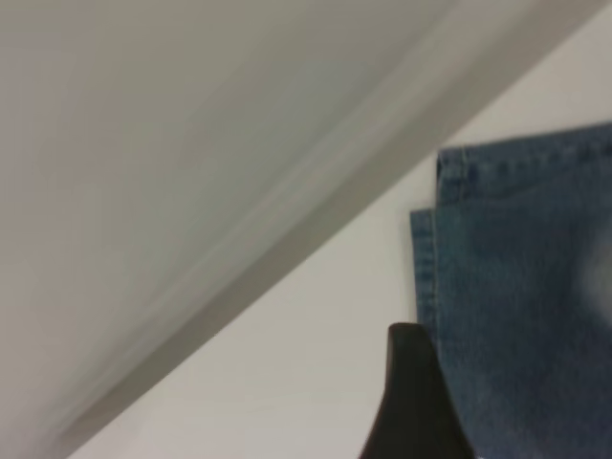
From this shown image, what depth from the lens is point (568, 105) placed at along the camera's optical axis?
429 mm

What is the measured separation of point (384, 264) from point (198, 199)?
157mm

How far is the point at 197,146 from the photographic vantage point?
409 millimetres

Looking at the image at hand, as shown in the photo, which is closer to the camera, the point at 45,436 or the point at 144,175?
the point at 144,175

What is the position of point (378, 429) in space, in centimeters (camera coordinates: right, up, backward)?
(1.0, -2.8, -8.6)

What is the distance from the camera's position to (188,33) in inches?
13.01

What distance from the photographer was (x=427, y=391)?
97mm

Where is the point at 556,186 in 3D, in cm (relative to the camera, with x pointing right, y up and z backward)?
(17.4, 3.6, -42.4)

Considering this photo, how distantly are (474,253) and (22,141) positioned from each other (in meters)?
0.313

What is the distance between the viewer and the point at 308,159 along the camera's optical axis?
49.2cm

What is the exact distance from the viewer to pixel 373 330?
0.474 metres

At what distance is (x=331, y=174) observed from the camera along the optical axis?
50.4cm

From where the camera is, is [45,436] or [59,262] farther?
[45,436]

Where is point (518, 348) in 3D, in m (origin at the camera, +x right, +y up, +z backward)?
(0.149, -0.081, -0.427)

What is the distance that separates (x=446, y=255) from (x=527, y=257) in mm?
58

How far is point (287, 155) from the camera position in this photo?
47.6 cm

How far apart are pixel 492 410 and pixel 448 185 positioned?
172mm

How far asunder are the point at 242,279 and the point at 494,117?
0.832 feet

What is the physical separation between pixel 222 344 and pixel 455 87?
0.297 m

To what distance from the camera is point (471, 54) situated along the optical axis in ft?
1.526
